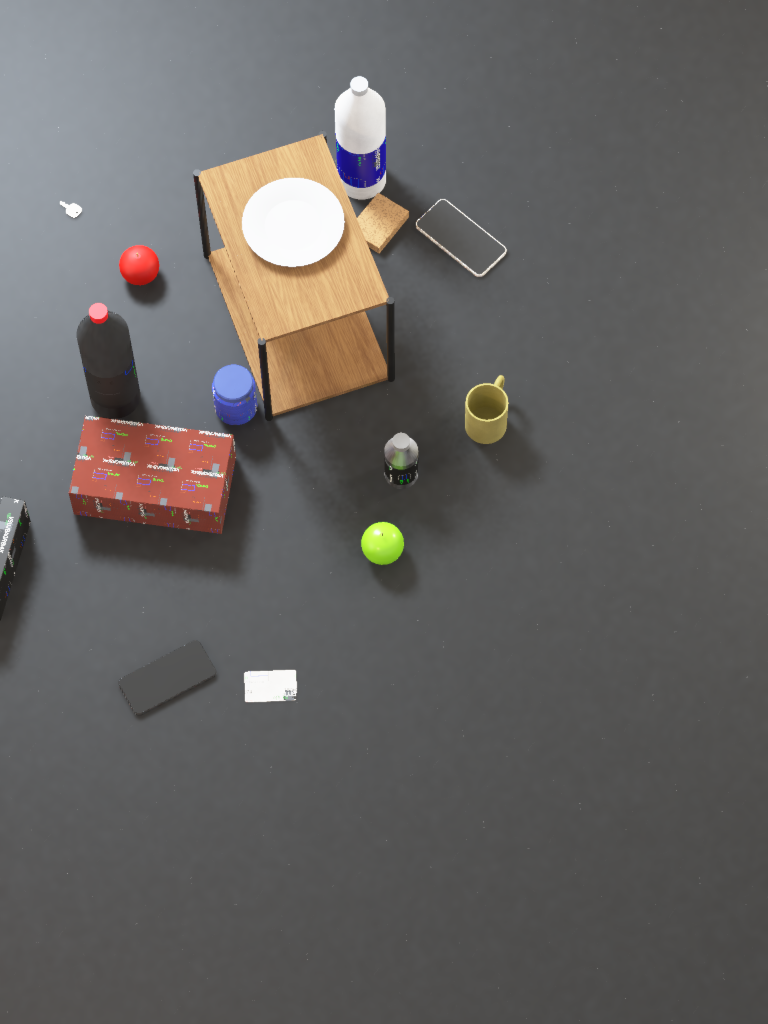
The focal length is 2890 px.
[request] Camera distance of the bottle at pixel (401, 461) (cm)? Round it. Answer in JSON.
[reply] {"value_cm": 489}
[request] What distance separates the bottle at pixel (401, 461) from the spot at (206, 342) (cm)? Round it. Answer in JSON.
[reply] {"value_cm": 45}
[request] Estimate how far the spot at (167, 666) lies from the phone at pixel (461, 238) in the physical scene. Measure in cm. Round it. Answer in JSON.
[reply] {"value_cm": 96}
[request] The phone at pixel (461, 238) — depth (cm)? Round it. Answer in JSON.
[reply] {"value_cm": 517}
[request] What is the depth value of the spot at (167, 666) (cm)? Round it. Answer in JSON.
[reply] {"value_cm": 483}
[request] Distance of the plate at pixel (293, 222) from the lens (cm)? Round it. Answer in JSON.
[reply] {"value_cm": 487}
